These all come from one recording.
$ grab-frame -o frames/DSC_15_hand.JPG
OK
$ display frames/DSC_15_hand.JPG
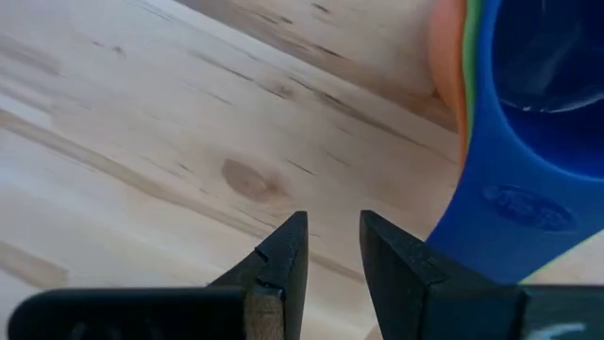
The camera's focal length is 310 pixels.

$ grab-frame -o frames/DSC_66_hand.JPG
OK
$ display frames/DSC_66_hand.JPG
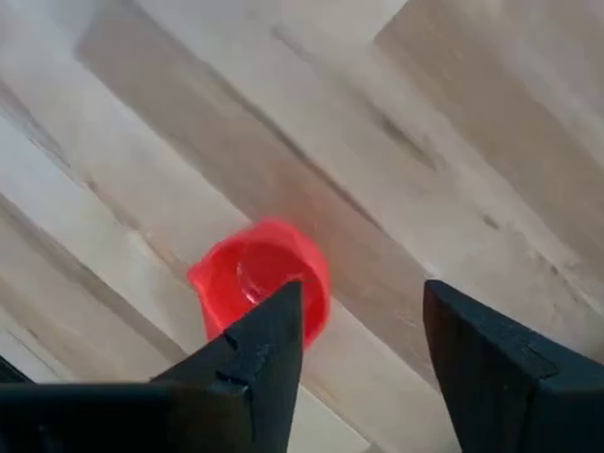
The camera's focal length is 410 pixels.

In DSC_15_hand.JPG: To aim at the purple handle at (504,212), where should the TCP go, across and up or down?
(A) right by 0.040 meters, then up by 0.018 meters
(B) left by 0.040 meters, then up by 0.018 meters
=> A
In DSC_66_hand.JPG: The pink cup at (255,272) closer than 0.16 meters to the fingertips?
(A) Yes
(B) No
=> A
